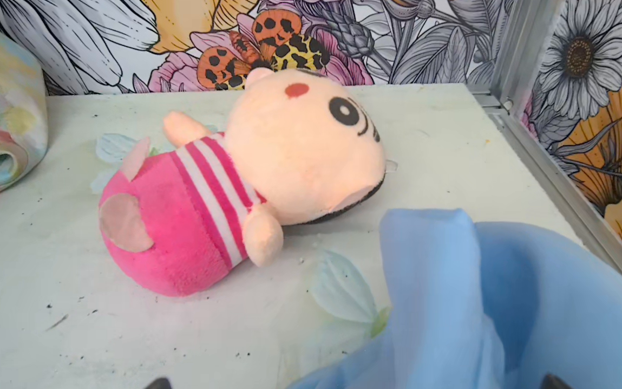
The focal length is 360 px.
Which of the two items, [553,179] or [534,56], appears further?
[534,56]

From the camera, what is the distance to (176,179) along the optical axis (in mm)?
213

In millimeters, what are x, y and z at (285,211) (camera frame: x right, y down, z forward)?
(-14, 10, 229)

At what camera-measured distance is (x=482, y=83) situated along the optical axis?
1.490 ft

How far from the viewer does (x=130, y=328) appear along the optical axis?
227mm

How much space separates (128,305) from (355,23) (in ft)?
1.12

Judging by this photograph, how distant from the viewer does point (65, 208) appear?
0.30m

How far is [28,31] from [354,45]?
33.8 cm

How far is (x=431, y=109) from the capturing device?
38.5 cm

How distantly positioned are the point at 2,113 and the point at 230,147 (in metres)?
0.23

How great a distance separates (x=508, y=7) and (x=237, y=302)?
42.3 cm

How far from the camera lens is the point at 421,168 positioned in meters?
0.32

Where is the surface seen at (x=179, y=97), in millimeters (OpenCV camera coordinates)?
(-137, -98, 411)

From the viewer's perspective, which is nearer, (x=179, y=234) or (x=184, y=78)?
(x=179, y=234)

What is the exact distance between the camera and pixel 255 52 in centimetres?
42.9

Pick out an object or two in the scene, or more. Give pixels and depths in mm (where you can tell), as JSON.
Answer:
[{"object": "cloth", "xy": [492, 351]}, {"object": "pink plush toy", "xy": [238, 195], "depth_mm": 215}]

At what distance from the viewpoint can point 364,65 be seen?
44.4cm

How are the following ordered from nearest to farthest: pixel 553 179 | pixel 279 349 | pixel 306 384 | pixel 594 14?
pixel 306 384 < pixel 279 349 < pixel 594 14 < pixel 553 179
